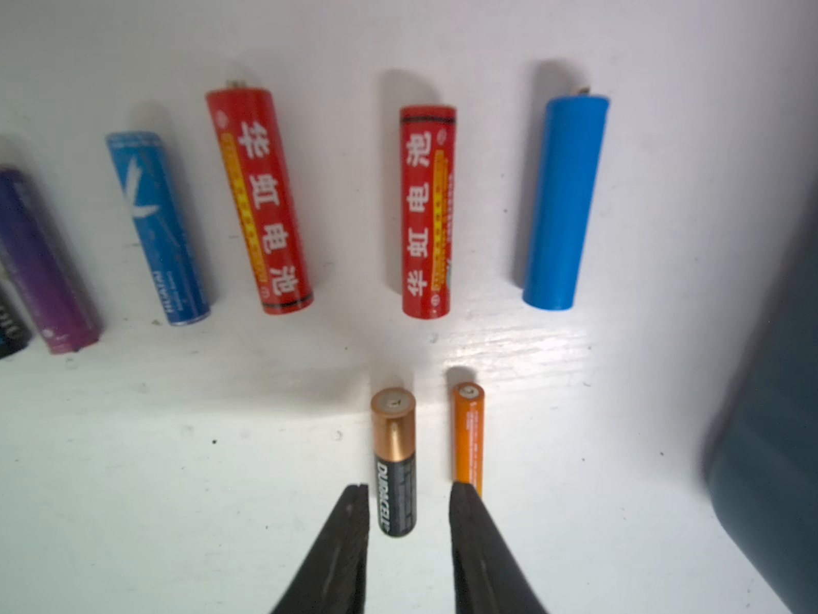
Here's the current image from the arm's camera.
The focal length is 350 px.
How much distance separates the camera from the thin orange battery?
The camera is 110 millimetres from the thin orange battery.
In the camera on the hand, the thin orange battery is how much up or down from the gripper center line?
Offset is 5 millimetres up.
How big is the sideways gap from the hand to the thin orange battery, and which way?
It's 17 millimetres to the right.
